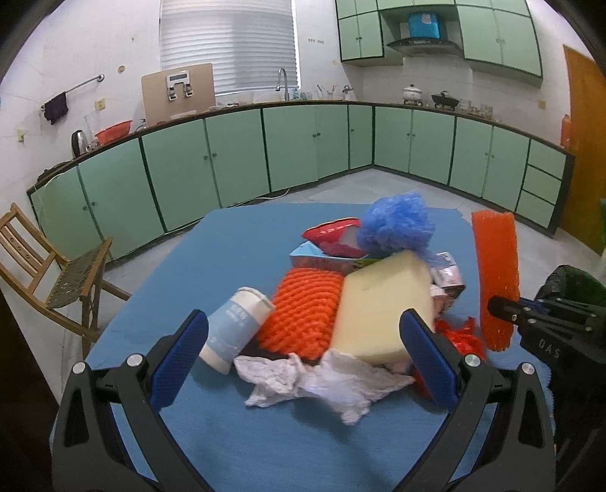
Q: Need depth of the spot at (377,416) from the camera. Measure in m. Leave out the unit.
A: 0.143
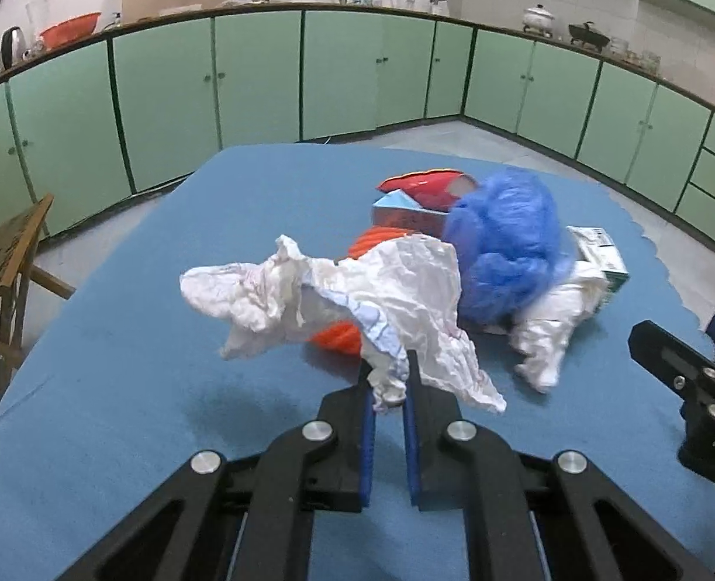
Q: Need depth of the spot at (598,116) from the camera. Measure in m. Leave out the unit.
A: 1.585
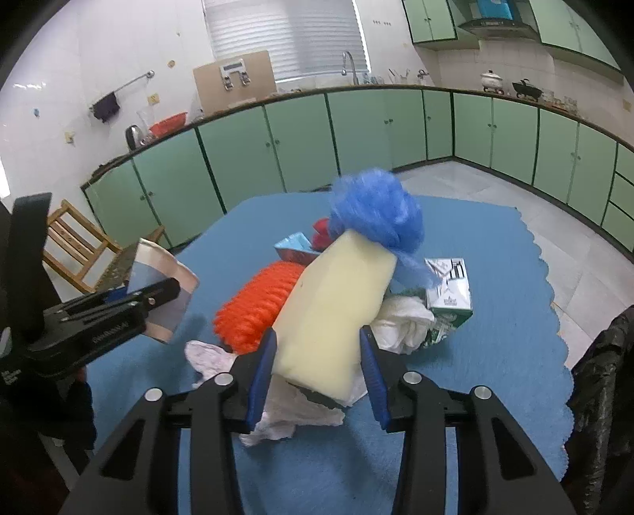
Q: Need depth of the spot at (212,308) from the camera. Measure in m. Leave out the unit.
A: 0.266
